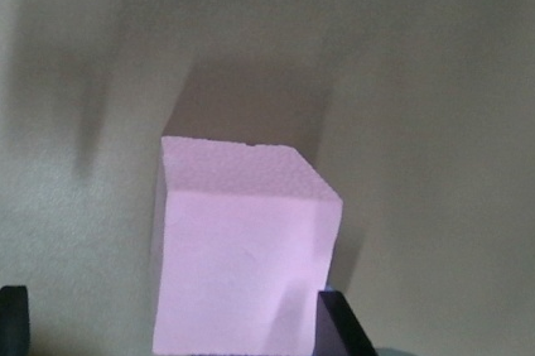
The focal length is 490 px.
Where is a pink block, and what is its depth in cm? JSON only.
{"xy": [245, 215], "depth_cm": 16.4}
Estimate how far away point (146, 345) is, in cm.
24.1
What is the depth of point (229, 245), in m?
0.166
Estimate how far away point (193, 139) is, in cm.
21.3
